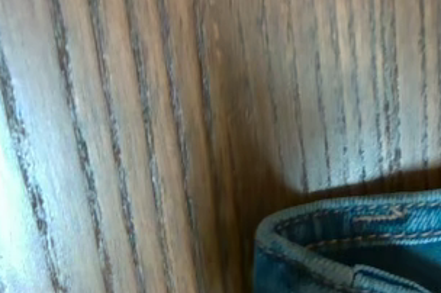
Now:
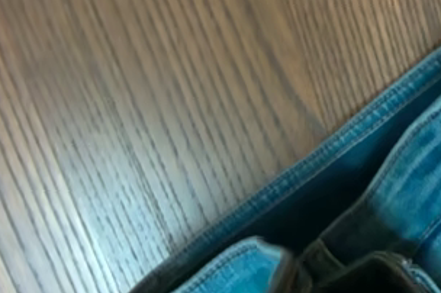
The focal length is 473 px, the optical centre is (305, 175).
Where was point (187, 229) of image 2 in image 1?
[436, 142]
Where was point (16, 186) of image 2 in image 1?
out of view
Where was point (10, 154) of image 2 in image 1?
out of view
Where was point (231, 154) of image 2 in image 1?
out of view
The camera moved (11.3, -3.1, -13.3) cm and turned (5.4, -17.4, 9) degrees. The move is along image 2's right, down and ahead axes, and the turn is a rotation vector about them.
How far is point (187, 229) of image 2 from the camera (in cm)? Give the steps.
In image 1: (436, 142)
Lens distortion: small
Without the rotation = (436, 142) rotated by (-5.4, 17.4, -9) degrees = (605, 150)
Disparity in x = 605 − 187 = 418 px
Pixels from centre = 605 − 305 = 300 px
Depth = (focal length × move right − pixels from centre × move ahead) / disparity = (473 × 11.3 − 300 × (-13.3)) / 418 = (5344.9 − (-3990)) / 418 = 9334.9 / 418 = 22.3 cm
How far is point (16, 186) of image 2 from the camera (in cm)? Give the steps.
In image 1: out of view, so can't triangulate
Depth by eye ≈ 22.5 cm
